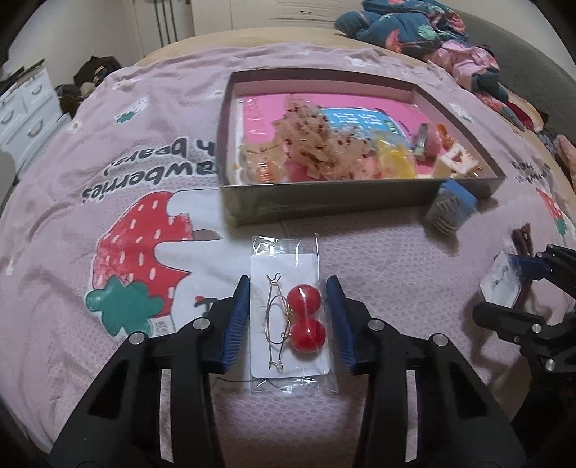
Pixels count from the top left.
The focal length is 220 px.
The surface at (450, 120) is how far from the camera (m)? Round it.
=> 0.23 meters from the camera.
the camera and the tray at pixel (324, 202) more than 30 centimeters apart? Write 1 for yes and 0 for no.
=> 0
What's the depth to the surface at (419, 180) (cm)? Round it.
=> Depth: 13 centimeters.
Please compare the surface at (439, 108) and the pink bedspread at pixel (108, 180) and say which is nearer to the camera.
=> The pink bedspread at pixel (108, 180) is closer.
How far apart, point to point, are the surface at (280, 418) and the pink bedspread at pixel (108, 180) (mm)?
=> I'd say 249 millimeters.
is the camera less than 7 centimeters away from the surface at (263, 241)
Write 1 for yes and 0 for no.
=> 0
